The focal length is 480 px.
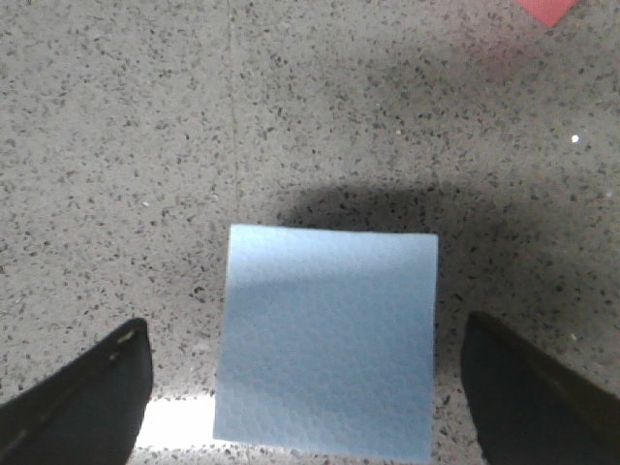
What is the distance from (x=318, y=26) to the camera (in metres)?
0.205

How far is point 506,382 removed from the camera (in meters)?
0.096

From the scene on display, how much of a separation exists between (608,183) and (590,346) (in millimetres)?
63

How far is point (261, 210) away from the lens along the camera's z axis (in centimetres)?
19.8

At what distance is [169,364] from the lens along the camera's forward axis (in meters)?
0.194

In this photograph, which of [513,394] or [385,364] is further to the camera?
[385,364]

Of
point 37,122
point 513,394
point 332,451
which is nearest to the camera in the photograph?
point 513,394

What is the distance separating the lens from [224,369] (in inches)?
5.22

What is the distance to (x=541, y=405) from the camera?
84mm

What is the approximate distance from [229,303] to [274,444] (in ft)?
0.129

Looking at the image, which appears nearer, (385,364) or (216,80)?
(385,364)

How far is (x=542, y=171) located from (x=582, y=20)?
65 mm

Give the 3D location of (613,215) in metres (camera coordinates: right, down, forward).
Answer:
(0.119, -0.002, 0.186)

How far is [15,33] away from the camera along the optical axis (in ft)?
0.710

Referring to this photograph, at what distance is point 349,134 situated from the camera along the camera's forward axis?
0.198 m

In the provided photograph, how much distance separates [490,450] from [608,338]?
10.7 cm

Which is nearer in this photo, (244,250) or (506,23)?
(244,250)

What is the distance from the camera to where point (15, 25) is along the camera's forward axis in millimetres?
217

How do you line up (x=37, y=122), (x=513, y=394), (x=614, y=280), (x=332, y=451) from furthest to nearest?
1. (x=37, y=122)
2. (x=614, y=280)
3. (x=332, y=451)
4. (x=513, y=394)

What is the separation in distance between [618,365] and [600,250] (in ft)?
0.142

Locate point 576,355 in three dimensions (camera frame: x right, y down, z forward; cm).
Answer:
(10.2, 5.0, 18.2)

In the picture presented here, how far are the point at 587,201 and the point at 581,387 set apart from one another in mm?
127

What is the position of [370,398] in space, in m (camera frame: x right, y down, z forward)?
(0.017, 0.048, 0.129)
